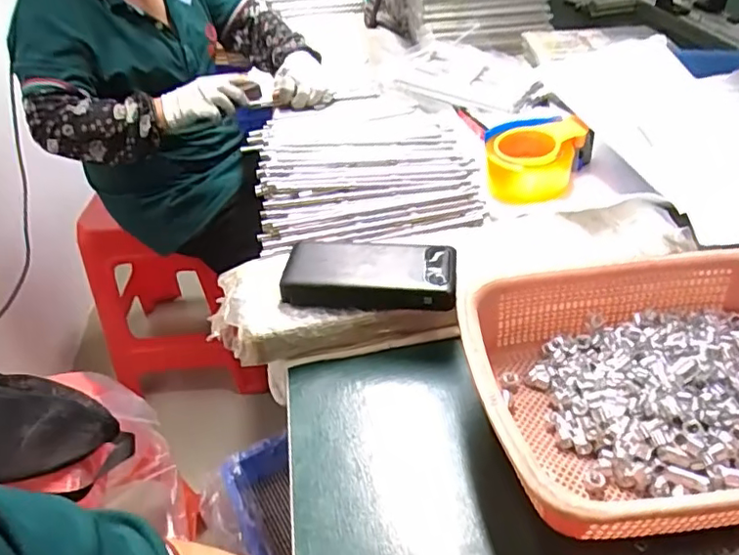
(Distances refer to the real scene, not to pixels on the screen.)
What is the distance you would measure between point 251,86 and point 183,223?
0.297m

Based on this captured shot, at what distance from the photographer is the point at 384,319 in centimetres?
51.1

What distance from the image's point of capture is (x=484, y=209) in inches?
24.20

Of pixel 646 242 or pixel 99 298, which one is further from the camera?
pixel 99 298

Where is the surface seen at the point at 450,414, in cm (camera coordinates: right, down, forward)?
(6.5, 11.0, 46.1)

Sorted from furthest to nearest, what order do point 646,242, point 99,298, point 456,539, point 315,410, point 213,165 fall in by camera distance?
point 99,298 → point 213,165 → point 646,242 → point 315,410 → point 456,539

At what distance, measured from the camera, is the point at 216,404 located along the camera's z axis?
1466 mm

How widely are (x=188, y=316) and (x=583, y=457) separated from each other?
1.394m

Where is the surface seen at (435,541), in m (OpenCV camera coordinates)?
(0.044, 0.175, 0.381)

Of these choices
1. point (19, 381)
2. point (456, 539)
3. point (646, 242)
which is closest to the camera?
point (456, 539)

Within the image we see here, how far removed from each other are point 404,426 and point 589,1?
1141 mm

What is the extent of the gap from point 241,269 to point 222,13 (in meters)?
0.750

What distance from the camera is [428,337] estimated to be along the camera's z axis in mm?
526

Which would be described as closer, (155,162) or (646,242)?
(646,242)

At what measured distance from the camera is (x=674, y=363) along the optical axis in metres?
0.444

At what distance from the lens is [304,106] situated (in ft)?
3.082

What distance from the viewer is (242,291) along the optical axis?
52.0cm

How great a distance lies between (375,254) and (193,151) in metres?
0.648

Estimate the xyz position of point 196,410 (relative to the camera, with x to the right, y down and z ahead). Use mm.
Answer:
(-441, 341, 1471)

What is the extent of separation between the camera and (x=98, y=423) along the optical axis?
2.504ft

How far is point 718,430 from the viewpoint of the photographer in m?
0.403

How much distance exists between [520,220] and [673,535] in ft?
1.095

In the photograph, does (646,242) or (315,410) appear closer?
(315,410)
